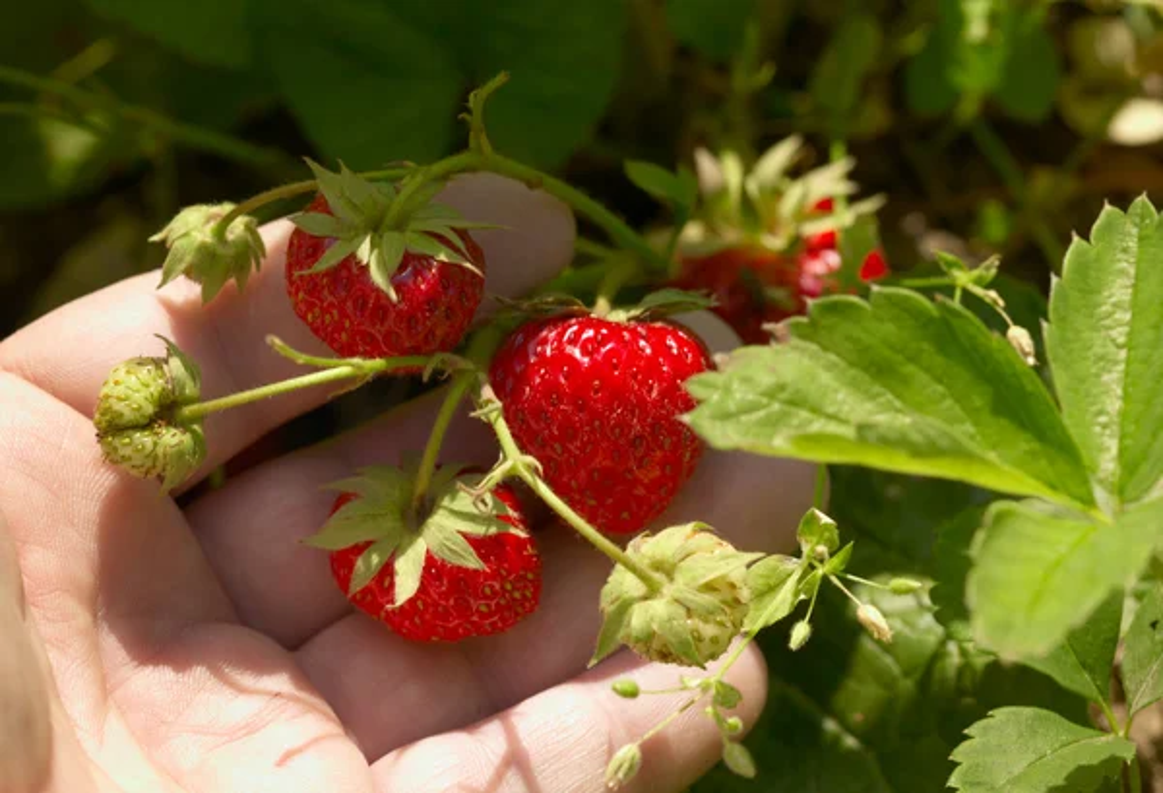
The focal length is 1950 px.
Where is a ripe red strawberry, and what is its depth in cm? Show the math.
Pixel: (603, 412)
Edge pixels: (543, 320), (665, 507)
Apparent size = sqrt((665 - 543)^2 + (507 - 320)^2) = 223 px
Real size ≈ 2.7 cm
Depth = focal length * real size / apparent size = 1950 * 2.7 / 223 = 23.6 cm
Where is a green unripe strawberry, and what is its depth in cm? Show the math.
Pixel: (679, 598)
Edge pixels: (592, 662), (756, 553)
Apparent size = sqrt((756 - 592)^2 + (662 - 553)^2) = 197 px
Real size ≈ 2.2 cm
Depth = focal length * real size / apparent size = 1950 * 2.2 / 197 = 21.8 cm
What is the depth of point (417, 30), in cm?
30.3
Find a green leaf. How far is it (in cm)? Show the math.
Pixel: (896, 400)
Edge pixels: (691, 380), (1063, 427)
Apparent size = sqrt((1063 - 691)^2 + (427 - 380)^2) = 375 px
Real size ≈ 3.9 cm
Depth = focal length * real size / apparent size = 1950 * 3.9 / 375 = 20.3 cm
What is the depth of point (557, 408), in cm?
23.9
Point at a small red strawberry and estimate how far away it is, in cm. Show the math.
Pixel: (433, 559)
Edge pixels: (326, 526), (539, 592)
Apparent size = sqrt((539 - 326)^2 + (592 - 526)^2) = 223 px
Real size ≈ 2.7 cm
Depth = focal length * real size / apparent size = 1950 * 2.7 / 223 = 23.6 cm
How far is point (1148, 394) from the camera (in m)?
0.205
